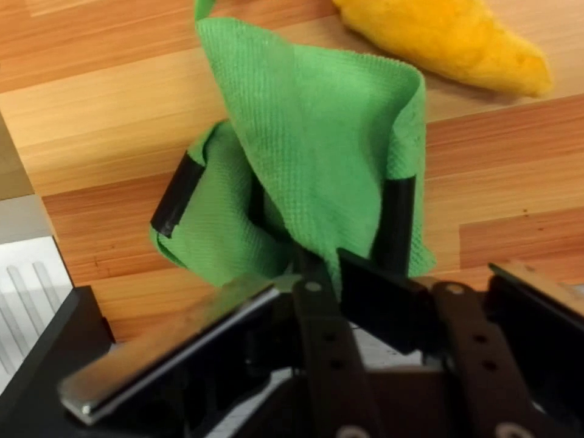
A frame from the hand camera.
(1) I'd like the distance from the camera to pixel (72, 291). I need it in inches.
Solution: 10.7 inches
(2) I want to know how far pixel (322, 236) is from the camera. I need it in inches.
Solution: 5.9 inches
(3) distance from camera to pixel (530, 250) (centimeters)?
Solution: 24.5 centimeters
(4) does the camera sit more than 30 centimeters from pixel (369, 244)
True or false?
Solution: False
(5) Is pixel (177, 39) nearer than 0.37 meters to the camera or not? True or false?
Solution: True
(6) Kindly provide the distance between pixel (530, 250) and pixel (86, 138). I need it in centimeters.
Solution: 24.4 centimeters
